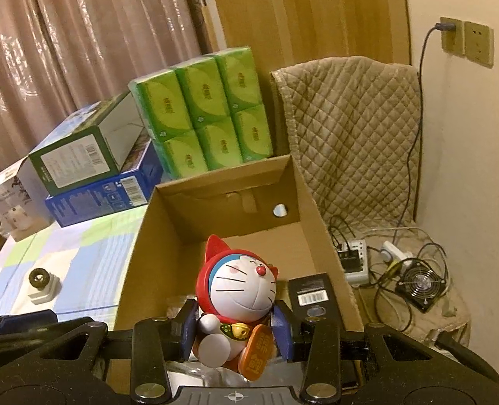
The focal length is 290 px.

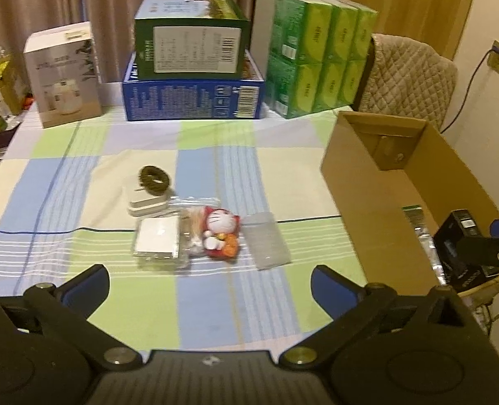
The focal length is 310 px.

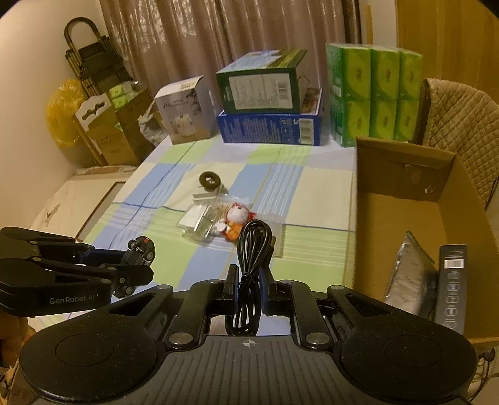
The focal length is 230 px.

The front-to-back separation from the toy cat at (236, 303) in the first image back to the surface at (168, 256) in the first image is 292mm.
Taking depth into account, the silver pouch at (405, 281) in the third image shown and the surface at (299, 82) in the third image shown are 482mm apart.
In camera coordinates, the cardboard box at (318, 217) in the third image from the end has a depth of 302mm.
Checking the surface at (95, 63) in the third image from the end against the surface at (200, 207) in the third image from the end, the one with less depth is the surface at (200, 207) in the third image from the end.
